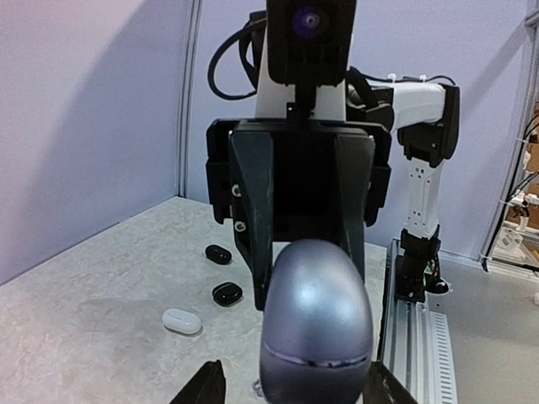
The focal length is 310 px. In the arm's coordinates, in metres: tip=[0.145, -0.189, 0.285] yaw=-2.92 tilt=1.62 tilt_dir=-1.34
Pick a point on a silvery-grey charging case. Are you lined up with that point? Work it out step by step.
Silvery-grey charging case: at (315, 332)
Where the gripper would land, going straight down: (293, 379)
Offset right in the image ≈ -0.001 m
Offset up in the image ≈ -0.017 m (as if seen from straight overhead; perspective puts the point's pixel above the landing spot)
Image right, in the arm's axes = (cos(yaw), sin(yaw)) = (cos(-2.92), sin(-2.92)) = (-0.976, -0.220)
Image up, in the arm's axes = (-sin(yaw), cos(yaw)) = (0.220, -0.976)
Move = offset right × image right + offset up × image up = -0.001 × (-0.976, -0.220) + (-0.017) × (0.220, -0.976) = (-0.003, 0.017) m
Target = tip + move = (0.145, -0.189) + (-0.003, 0.017) = (0.142, -0.172) m
Distance to move = √((-0.003)² + 0.017²) = 0.017 m
Lined up (within 0.02 m)? 0.017 < 0.02, so yes
